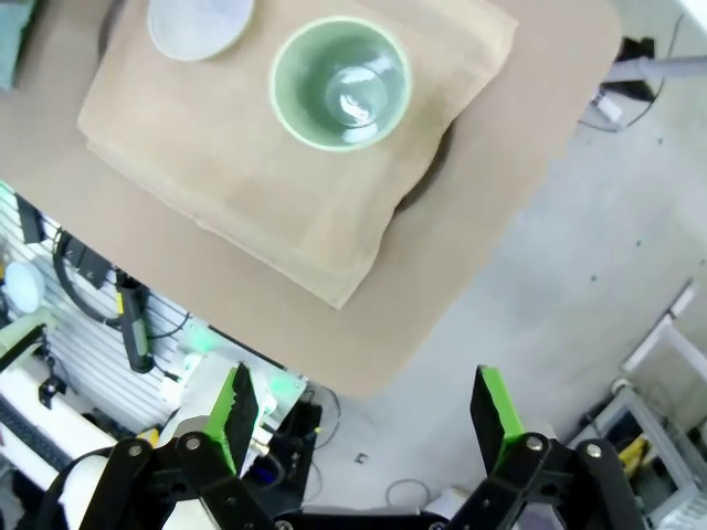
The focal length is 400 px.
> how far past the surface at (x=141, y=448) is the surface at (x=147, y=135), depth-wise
295 mm
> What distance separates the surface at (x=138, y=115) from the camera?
384 mm
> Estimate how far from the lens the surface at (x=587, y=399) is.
1505 mm
